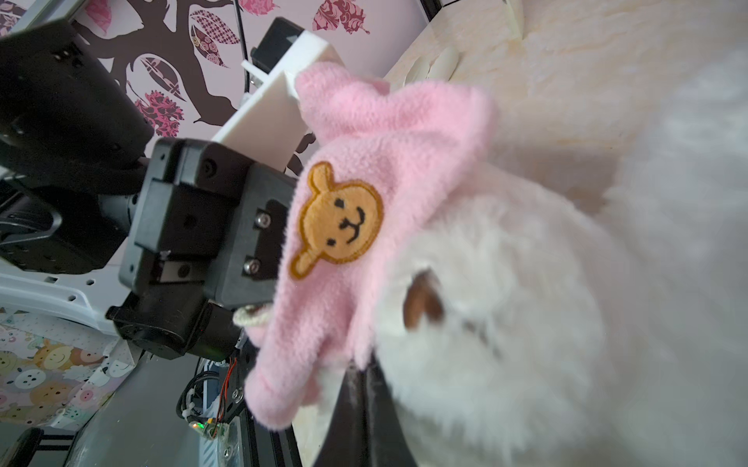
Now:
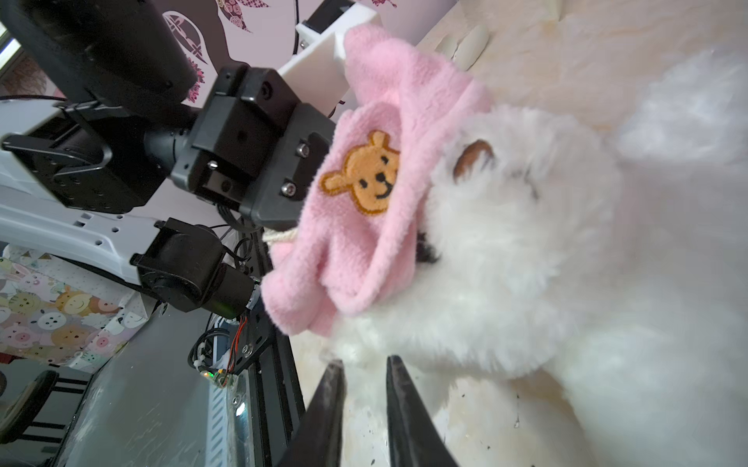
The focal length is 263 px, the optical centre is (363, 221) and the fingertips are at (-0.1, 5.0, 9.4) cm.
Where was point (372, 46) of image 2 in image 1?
[330, 95]
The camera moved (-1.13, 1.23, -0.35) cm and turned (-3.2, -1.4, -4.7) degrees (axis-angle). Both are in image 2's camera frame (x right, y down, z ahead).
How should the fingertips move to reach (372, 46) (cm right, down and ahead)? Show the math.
Match in image 1: (330, 95)
Lens distortion: small, but non-square pixels can throw off triangulation
Depth ≈ 12.7 cm
Right of the camera ≈ 0.5 cm
Down from the camera ≈ -7.9 cm
From the fingertips = (right, down, depth) - fingertips = (0.5, -7.9, 12.7) - (-0.1, 5.0, 9.4) = (0.6, -12.9, 3.3) cm
Would closing now pinch that exact spot? no
